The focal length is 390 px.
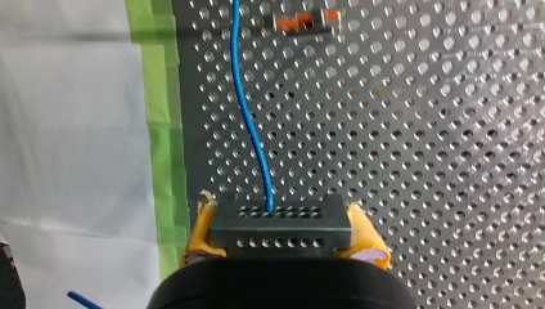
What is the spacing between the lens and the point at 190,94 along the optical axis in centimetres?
40.2

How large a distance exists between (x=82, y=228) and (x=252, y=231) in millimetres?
469

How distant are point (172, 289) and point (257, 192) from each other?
1.097 feet

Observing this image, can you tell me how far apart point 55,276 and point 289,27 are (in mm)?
475

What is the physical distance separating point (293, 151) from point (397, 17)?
15.5 cm

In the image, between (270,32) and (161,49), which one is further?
(161,49)

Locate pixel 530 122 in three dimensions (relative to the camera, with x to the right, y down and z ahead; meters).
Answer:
(0.222, -0.037, 0.337)

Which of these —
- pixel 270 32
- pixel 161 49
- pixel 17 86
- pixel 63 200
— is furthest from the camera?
pixel 63 200

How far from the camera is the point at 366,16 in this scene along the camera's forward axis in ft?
1.112

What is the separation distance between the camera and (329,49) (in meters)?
0.356

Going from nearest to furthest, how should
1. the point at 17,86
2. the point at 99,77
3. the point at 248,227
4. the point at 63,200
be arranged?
the point at 248,227
the point at 99,77
the point at 17,86
the point at 63,200

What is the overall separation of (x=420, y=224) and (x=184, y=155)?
0.845 ft

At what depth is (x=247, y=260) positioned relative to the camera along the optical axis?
0.294ft

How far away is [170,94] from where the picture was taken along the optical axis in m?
0.407

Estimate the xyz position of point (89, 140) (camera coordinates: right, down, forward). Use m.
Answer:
(-0.219, -0.029, 0.461)

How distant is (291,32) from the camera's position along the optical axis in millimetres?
358

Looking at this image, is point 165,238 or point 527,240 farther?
point 165,238

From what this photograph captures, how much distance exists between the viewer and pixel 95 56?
0.418m

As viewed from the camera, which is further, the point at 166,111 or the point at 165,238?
the point at 165,238

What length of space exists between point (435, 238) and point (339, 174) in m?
0.113

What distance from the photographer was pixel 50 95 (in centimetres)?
45.5

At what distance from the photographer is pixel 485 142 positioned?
0.347 m

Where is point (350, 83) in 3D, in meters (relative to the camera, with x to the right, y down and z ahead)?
(0.071, -0.076, 0.359)
